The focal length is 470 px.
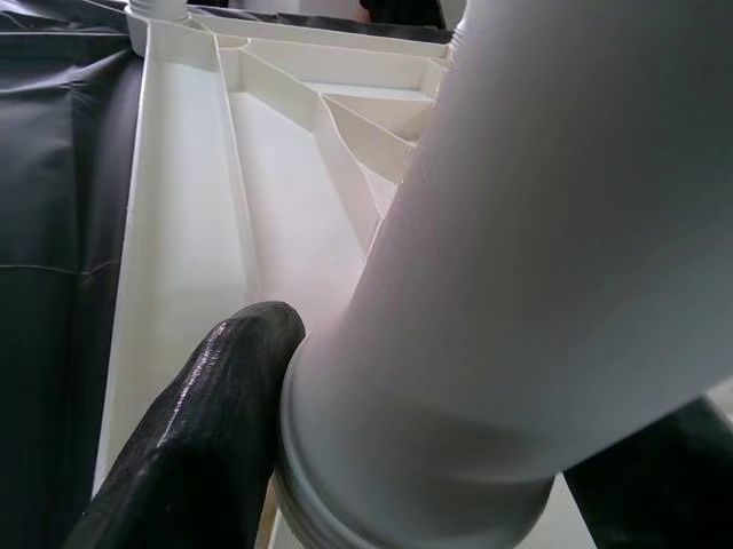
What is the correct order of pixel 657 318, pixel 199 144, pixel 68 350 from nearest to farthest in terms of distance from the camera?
pixel 657 318 < pixel 68 350 < pixel 199 144

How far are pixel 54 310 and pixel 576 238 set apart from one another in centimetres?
22.9

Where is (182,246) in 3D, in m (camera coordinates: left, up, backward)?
(0.086, 0.009, -0.221)

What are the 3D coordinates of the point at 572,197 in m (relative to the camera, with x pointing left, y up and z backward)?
(-0.021, 0.007, -0.046)

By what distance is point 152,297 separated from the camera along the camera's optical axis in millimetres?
193

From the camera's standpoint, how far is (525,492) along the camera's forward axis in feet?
0.21

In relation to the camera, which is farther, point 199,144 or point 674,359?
point 199,144

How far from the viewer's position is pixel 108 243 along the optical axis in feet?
0.80

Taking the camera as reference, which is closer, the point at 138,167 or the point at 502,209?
the point at 502,209

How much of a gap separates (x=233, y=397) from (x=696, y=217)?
0.184ft

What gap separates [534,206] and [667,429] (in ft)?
0.12

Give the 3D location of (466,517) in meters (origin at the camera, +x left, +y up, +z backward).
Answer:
(-0.014, -0.033, -0.061)

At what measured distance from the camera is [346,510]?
0.06 meters

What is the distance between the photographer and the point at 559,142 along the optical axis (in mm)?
46

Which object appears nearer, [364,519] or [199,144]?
[364,519]

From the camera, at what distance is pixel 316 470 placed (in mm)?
64

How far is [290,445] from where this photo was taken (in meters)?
0.07

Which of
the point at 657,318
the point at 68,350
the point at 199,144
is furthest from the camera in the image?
the point at 199,144

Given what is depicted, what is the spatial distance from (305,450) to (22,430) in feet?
0.52

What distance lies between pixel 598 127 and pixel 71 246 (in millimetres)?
260

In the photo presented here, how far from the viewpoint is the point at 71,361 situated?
0.631 ft

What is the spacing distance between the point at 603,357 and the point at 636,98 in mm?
29

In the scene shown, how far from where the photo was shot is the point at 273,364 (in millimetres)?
73
